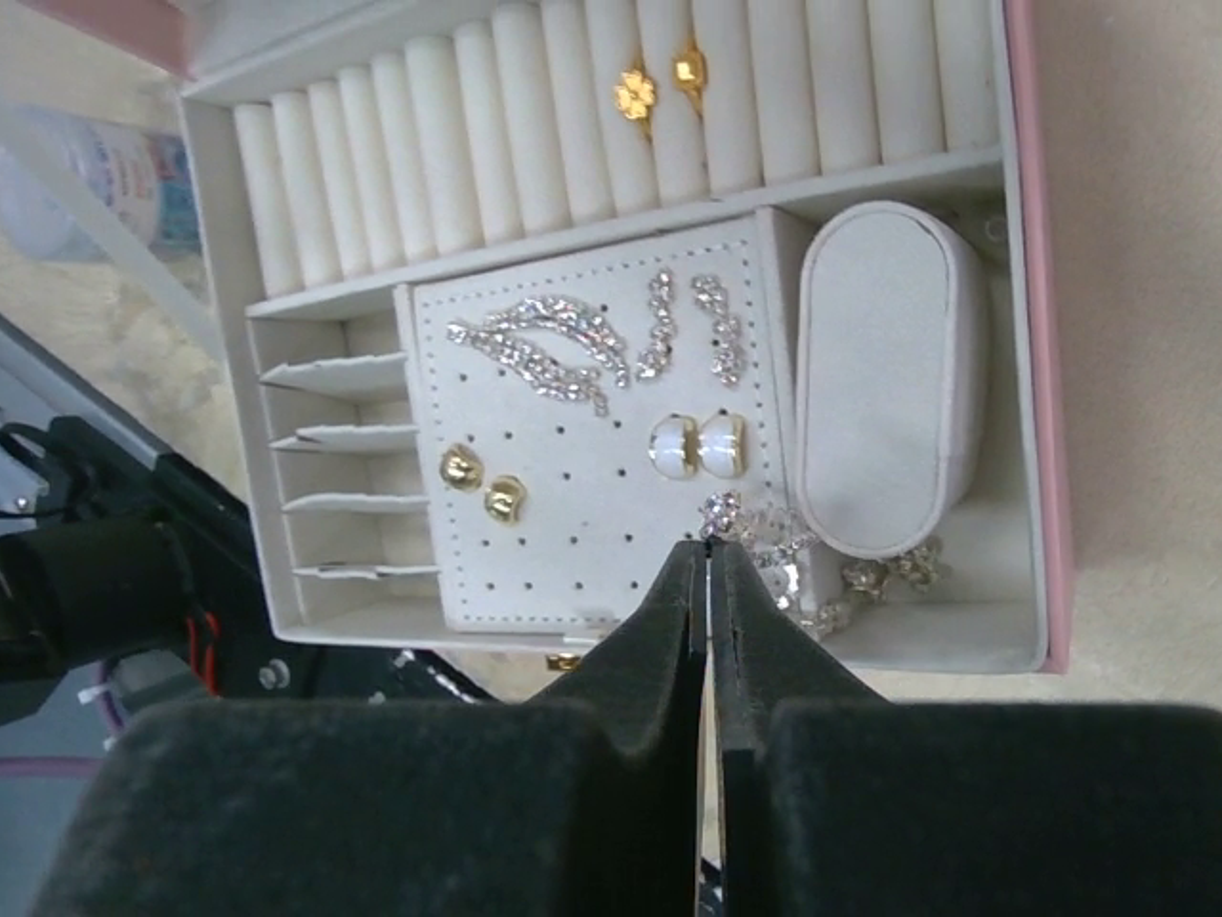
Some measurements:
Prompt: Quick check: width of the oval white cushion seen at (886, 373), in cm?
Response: 3.8

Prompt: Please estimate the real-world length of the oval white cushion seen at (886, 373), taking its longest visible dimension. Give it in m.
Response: 0.071

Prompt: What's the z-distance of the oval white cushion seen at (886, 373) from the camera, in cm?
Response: 16.6

